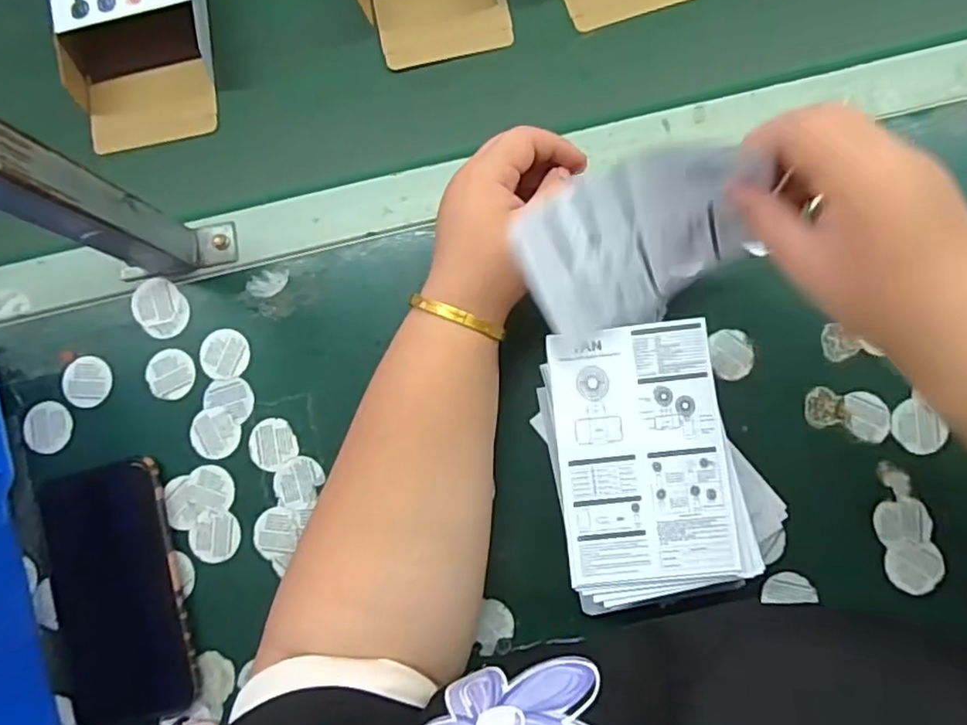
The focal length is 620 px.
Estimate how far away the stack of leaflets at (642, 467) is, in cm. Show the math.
Opposite edges: (625, 326), (693, 594)
Real span ≈ 16.6 cm
Apparent span = sqrt((693 - 625)^2 + (594 - 326)^2) = 276 px
Depth = focal length * real span / apparent span = 620 * 16.6 / 276 = 37.3 cm
